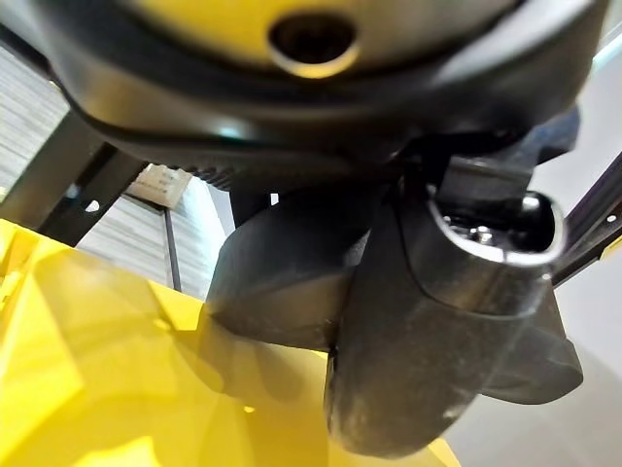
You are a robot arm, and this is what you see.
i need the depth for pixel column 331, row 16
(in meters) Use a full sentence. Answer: The estimated depth of pixel column 331, row 16 from the camera is 0.040m.
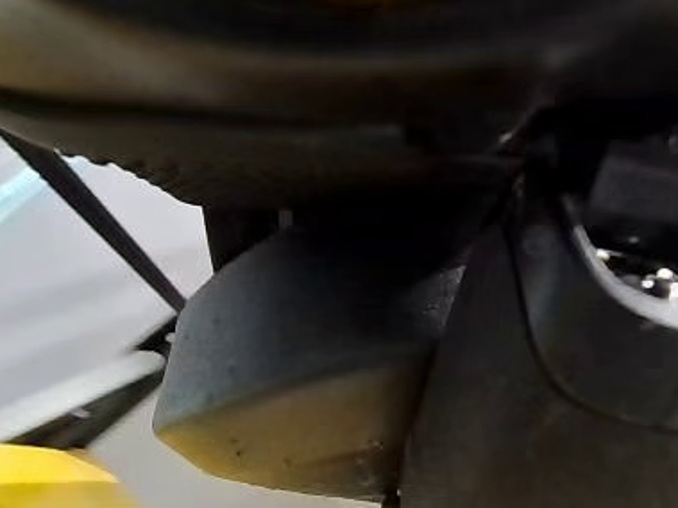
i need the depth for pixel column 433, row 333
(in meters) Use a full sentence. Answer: The estimated depth of pixel column 433, row 333 from the camera is 0.071m.
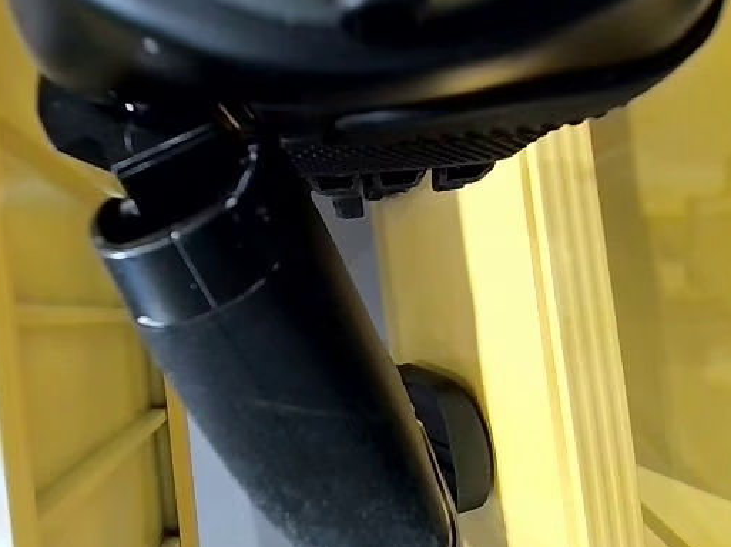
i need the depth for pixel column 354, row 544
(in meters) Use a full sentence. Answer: The estimated depth of pixel column 354, row 544 from the camera is 0.079m.
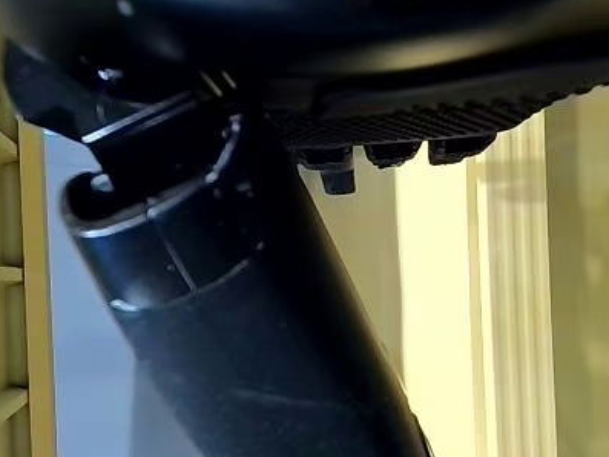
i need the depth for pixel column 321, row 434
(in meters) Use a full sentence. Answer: The estimated depth of pixel column 321, row 434 from the camera is 0.065m.
